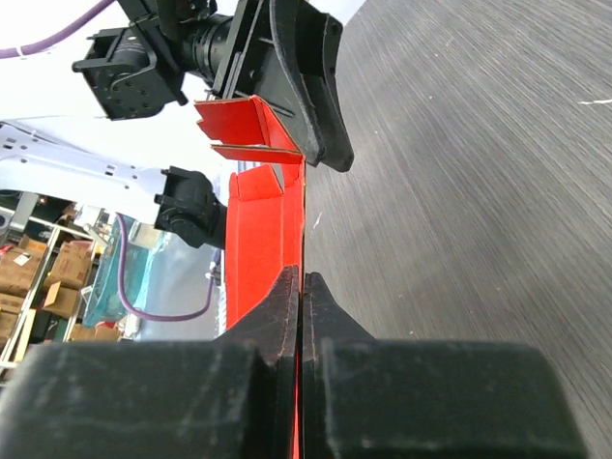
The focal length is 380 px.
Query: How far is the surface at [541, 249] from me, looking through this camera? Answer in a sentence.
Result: The surface at [541, 249] has a depth from the camera of 25.2 cm.
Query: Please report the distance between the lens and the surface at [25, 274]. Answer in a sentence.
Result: Seen from the camera, the surface at [25, 274] lies at a depth of 362.7 cm.
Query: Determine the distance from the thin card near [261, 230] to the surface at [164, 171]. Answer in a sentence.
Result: A straight line from the thin card near [261, 230] to the surface at [164, 171] would be 33.3 cm long.
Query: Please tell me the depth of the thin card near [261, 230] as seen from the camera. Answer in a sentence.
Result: The thin card near [261, 230] is at a depth of 22.2 cm.
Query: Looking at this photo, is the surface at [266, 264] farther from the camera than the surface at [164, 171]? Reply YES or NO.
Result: NO
